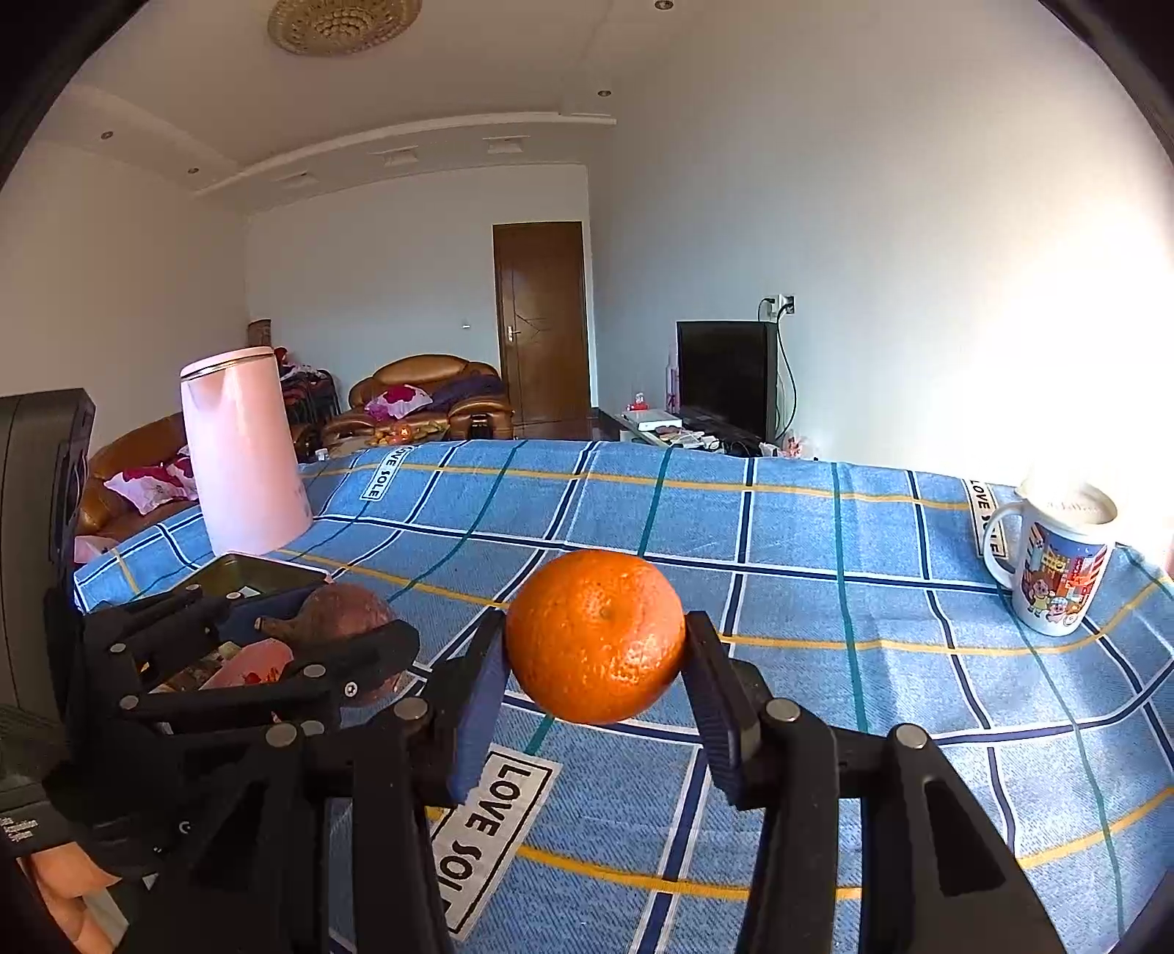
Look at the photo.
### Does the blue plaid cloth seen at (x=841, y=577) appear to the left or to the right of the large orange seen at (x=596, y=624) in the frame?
right

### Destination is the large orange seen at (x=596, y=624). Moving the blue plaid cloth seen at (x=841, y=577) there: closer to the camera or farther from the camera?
closer

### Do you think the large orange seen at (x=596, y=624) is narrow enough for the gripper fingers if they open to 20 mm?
No.

